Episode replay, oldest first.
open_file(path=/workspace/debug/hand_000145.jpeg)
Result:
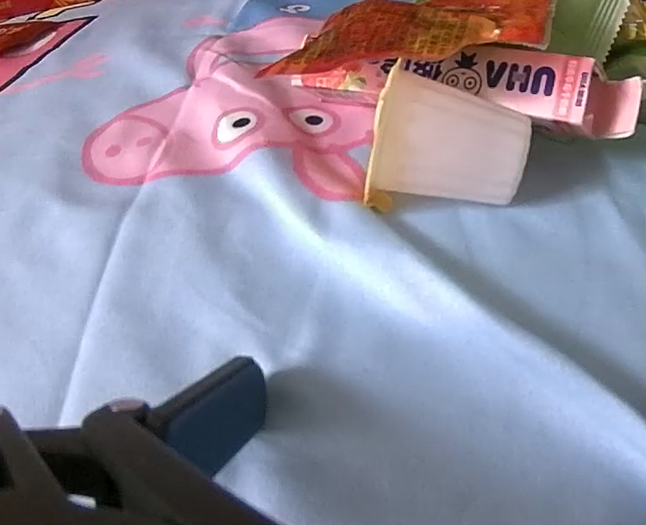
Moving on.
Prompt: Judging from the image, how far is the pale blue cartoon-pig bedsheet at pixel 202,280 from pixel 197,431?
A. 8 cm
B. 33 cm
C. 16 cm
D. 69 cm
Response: A

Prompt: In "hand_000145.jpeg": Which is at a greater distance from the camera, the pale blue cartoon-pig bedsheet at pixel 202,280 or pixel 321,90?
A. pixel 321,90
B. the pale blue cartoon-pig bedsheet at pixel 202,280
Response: A

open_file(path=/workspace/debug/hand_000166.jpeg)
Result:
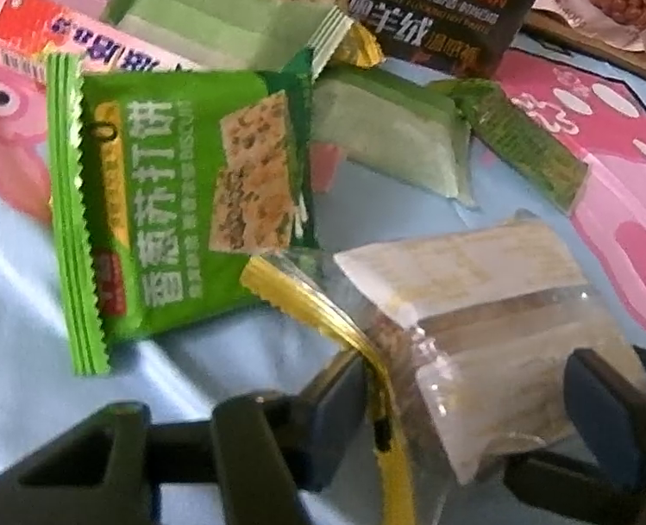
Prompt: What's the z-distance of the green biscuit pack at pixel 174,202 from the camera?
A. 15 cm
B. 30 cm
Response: A

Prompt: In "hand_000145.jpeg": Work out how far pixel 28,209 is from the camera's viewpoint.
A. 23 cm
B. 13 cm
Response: A

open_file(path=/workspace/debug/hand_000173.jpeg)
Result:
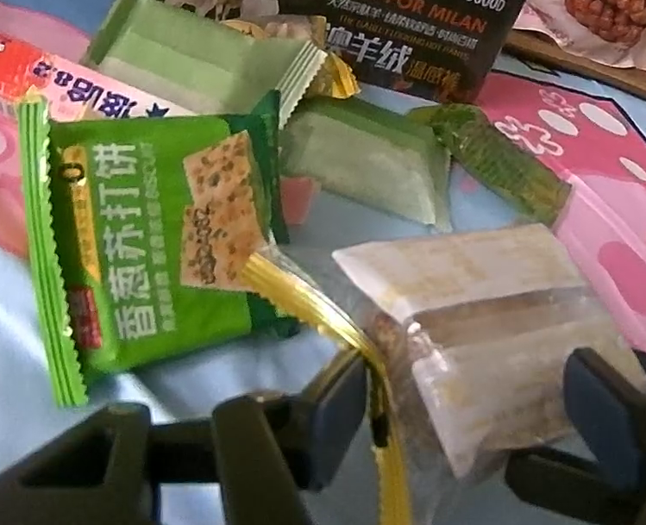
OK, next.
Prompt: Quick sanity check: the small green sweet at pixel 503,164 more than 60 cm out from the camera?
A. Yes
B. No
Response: B

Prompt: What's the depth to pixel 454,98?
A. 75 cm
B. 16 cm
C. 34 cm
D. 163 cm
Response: C

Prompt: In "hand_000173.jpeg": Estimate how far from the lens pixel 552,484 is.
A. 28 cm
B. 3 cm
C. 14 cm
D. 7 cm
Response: C

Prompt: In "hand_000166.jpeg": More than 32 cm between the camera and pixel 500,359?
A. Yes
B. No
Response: B

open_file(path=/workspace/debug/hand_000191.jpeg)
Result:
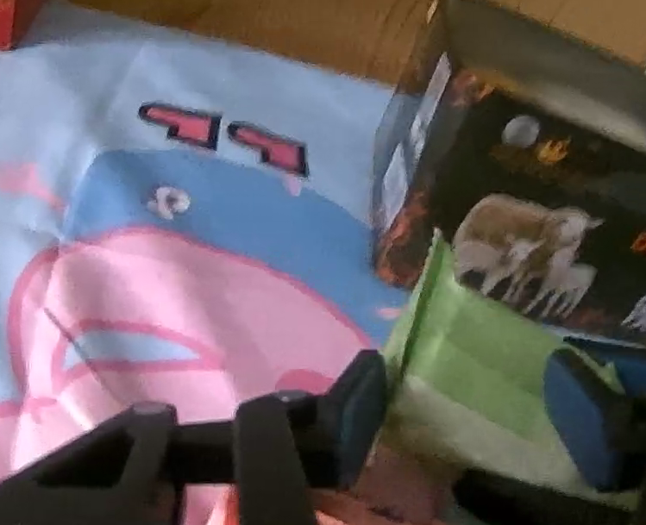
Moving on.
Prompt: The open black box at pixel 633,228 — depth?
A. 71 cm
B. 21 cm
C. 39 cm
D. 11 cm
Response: B

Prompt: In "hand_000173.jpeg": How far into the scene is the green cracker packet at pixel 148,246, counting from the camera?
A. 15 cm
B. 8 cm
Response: A

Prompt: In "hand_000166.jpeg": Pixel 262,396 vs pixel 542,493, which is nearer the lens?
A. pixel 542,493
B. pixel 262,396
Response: B

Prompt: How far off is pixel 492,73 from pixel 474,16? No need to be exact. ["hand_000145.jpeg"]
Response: 2 cm

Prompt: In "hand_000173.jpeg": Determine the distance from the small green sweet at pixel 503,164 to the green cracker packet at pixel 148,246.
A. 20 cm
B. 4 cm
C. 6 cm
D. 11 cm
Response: A

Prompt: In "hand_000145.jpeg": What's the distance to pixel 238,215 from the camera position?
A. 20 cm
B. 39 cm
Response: A

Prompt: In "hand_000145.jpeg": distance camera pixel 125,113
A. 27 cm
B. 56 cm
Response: A

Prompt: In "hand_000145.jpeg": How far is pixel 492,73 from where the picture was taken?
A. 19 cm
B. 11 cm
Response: A

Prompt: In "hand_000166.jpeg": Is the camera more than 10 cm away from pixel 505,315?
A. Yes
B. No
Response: A

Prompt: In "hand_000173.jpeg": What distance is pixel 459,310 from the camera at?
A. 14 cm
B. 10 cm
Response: A

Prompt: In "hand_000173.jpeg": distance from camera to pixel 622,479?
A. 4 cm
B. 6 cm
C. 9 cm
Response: C

